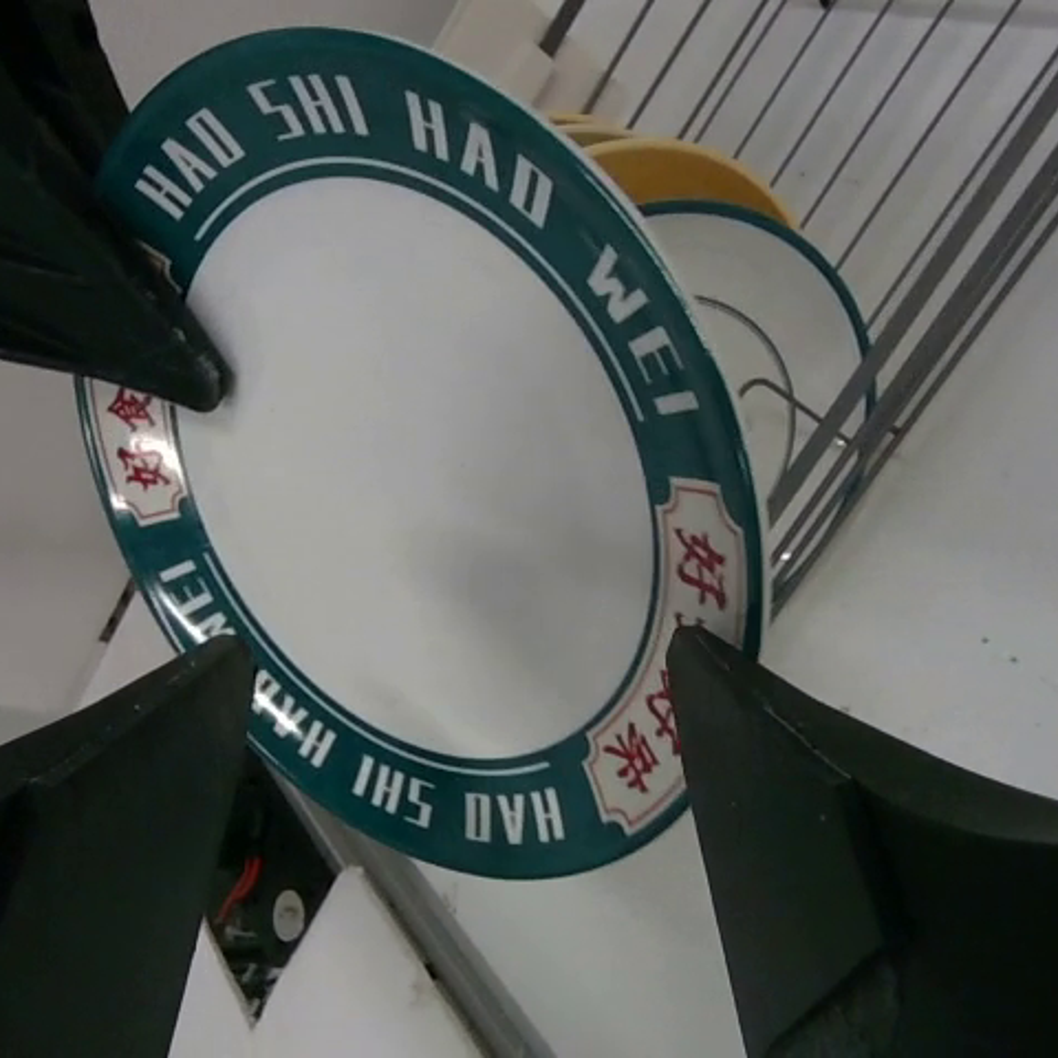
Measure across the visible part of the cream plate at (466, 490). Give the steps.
True span ≈ 16.7 cm
Edge pixels: (231, 42), (603, 861)
Apparent span = √((603 - 231)² + (861 - 42)²) = 900 px
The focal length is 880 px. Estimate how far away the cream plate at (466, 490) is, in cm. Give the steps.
Depth = focal length × true span / apparent span = 880 × 16.7 / 900 = 16.3 cm
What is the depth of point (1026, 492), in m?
0.326
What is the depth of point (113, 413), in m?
0.223
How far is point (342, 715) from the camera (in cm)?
22.6
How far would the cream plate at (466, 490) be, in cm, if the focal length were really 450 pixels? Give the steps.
Depth = focal length × true span / apparent span = 450 × 16.7 / 900 = 8.3 cm
